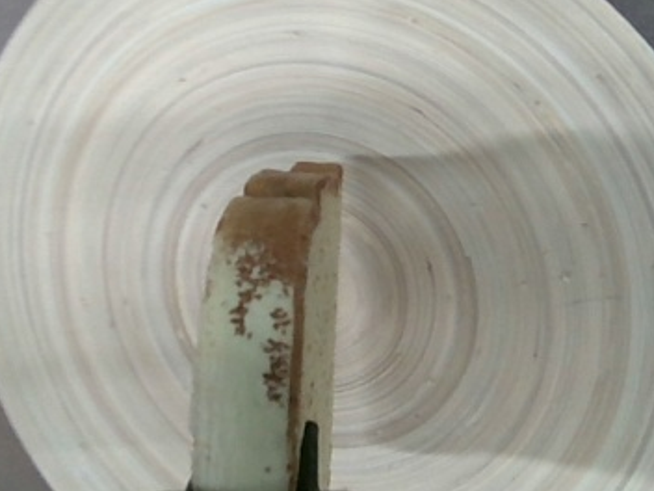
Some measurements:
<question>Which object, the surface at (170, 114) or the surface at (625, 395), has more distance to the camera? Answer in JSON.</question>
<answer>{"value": "surface at (170, 114)"}</answer>
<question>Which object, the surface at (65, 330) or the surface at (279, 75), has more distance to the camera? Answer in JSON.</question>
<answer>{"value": "surface at (65, 330)"}</answer>
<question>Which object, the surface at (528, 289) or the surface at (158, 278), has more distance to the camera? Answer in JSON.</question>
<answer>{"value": "surface at (158, 278)"}</answer>
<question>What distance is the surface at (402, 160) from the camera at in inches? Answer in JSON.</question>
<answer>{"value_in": 10.2}</answer>
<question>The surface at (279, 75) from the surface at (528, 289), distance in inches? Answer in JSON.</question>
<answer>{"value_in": 4.6}</answer>
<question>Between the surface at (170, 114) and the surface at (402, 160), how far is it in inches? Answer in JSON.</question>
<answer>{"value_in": 3.7}</answer>
